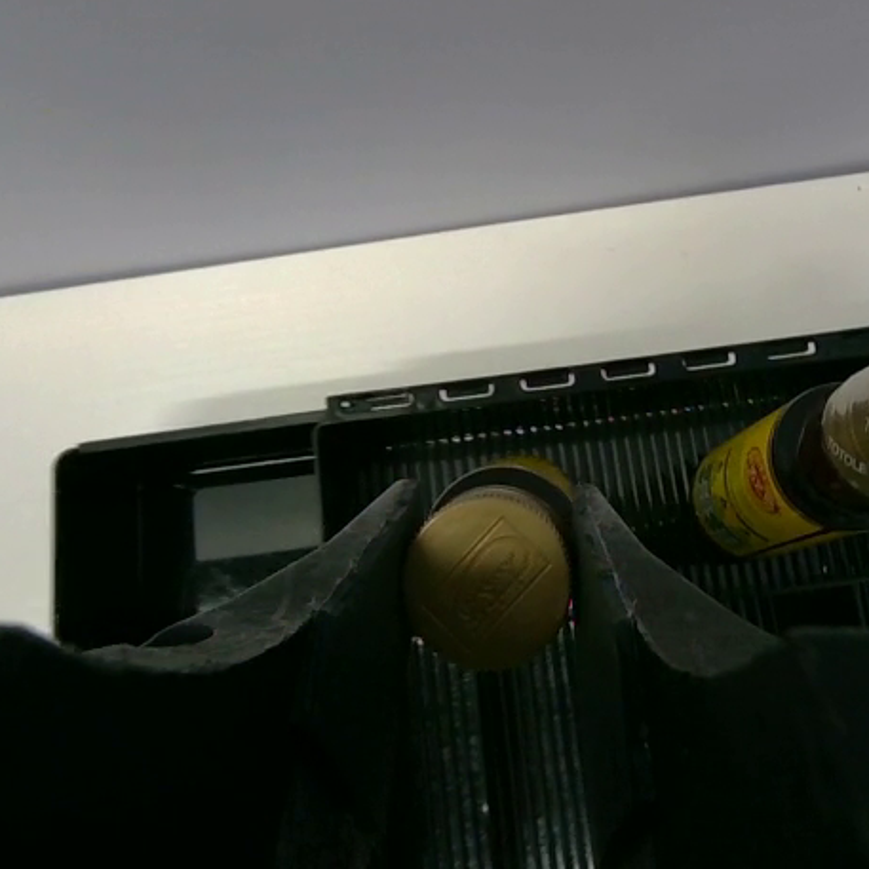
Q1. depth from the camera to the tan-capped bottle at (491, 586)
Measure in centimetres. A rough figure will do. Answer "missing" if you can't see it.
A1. 10 cm

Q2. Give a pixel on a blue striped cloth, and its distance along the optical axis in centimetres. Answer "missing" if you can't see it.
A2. missing

